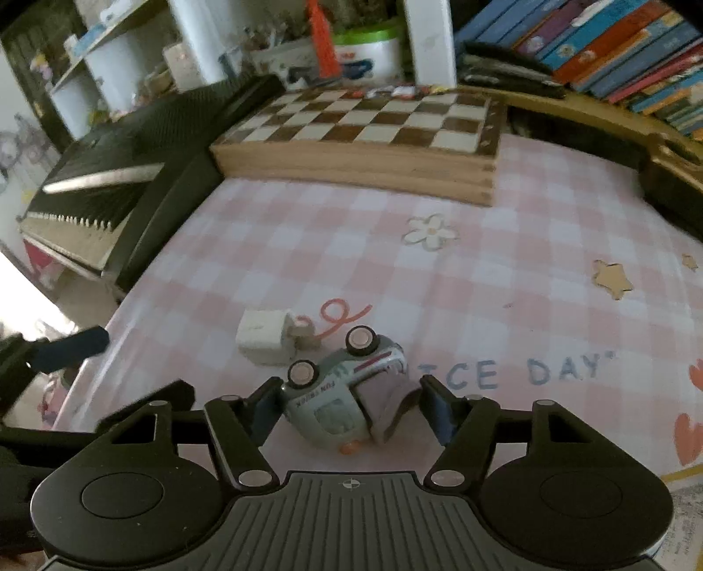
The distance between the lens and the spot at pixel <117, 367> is 211 millimetres.
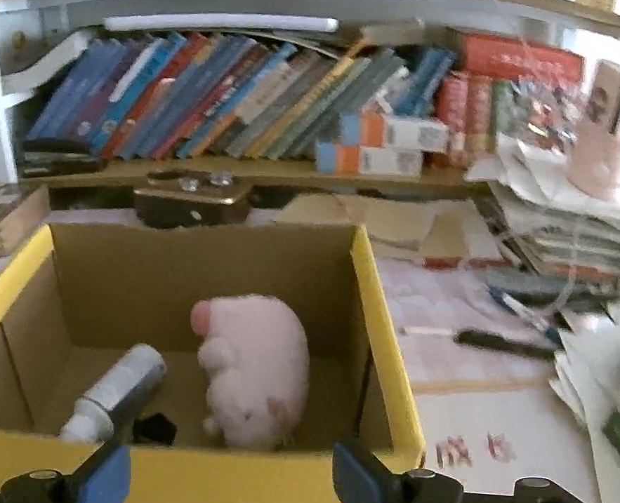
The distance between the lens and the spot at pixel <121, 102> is 707 millimetres.
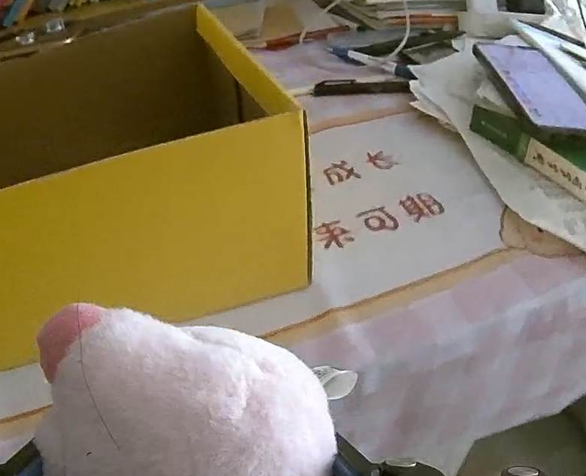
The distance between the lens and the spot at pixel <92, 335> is 104 millimetres.
